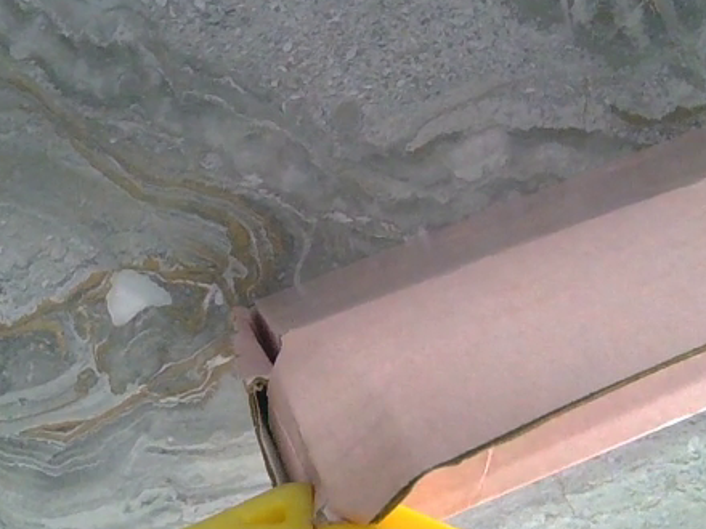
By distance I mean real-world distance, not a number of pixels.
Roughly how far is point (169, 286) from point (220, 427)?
0.053m

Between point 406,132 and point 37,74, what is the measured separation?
129mm

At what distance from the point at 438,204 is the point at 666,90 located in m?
0.100

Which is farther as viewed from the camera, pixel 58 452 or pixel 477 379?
pixel 58 452

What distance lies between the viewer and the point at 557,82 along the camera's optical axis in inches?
9.50

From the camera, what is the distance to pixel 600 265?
10.6 centimetres

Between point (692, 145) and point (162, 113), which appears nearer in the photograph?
point (162, 113)

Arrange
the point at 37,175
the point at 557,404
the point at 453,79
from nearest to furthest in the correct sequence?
the point at 557,404, the point at 37,175, the point at 453,79

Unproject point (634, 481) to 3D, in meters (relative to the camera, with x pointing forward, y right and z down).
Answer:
(0.247, 0.108, 0.084)

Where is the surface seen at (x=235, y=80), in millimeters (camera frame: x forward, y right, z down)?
(219, -41, -64)

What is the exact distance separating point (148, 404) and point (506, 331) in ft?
0.512

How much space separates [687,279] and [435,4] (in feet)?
0.536

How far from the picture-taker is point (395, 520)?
0.077 m

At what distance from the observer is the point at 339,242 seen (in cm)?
22.6

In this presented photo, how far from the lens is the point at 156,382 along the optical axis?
8.40 inches

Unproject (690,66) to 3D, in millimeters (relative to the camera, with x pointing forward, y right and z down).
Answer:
(251, 128, -75)

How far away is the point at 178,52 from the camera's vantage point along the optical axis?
21.5 centimetres

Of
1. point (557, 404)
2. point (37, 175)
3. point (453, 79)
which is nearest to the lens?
point (557, 404)

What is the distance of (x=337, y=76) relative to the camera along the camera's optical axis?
226 mm

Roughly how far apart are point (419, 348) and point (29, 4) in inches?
7.58

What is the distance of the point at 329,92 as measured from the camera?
0.739 feet

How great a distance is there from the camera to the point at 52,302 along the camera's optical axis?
207 mm

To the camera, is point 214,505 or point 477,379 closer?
point 477,379
